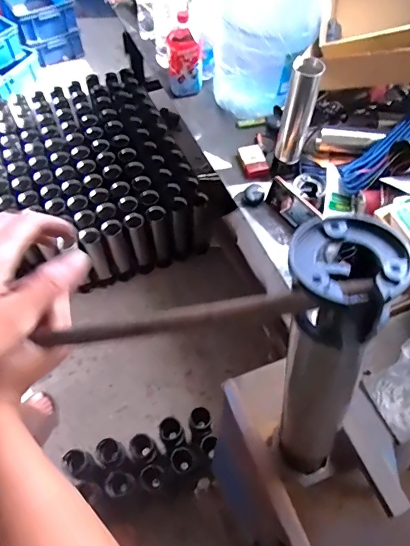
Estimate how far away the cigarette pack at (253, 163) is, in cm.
112.6
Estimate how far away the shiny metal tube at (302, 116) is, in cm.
99.2
